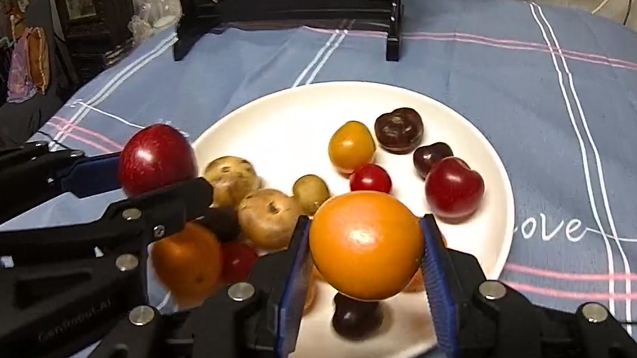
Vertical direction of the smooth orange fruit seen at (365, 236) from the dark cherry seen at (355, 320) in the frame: up
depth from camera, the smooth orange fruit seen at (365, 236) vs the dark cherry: closer
